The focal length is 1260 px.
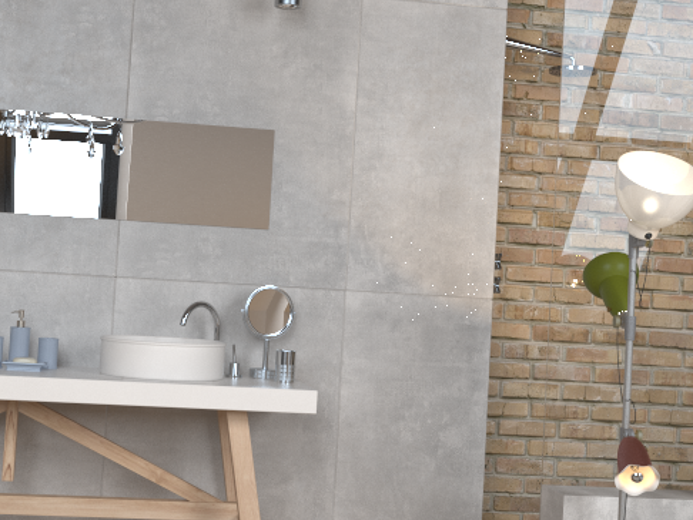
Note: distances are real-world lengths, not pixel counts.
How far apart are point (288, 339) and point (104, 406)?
28.5 inches

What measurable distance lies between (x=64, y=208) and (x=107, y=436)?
0.85 m

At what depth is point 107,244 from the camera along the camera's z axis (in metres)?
4.64

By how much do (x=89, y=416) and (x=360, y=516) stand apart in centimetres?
108

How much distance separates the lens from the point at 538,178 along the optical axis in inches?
213

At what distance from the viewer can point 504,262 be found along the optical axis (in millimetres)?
5365

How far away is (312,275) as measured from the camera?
4.78 meters

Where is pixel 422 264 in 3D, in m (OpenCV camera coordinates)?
(0.29, 0.02, 4.86)

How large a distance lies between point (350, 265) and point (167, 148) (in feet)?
2.68

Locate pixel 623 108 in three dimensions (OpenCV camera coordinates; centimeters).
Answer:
(94, -52, 435)

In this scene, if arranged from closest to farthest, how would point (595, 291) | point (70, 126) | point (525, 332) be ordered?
point (595, 291) → point (70, 126) → point (525, 332)

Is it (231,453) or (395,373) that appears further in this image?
(395,373)

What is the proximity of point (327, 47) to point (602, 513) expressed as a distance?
77.7 inches

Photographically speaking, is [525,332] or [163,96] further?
[525,332]

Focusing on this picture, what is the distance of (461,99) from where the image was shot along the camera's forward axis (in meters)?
4.90

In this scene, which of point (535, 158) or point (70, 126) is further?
point (535, 158)

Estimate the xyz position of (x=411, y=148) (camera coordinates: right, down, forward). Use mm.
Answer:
(248, -428, 4862)

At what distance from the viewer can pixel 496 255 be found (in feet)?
17.0

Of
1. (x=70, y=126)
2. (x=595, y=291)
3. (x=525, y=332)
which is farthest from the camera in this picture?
(x=525, y=332)

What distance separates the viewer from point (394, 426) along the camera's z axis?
4.83m

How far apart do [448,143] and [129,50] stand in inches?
49.9

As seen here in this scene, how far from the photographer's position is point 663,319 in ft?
14.3

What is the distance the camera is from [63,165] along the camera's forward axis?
460 cm
